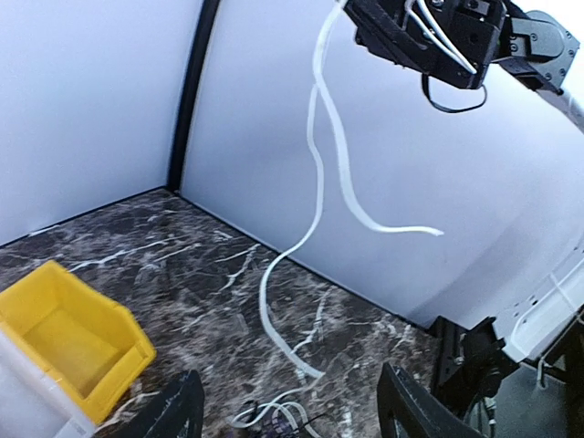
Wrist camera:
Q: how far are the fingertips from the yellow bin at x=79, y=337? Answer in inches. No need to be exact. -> 15 inches
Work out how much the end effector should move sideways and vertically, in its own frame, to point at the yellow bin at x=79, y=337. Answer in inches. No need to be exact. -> left 11 inches / down 7 inches
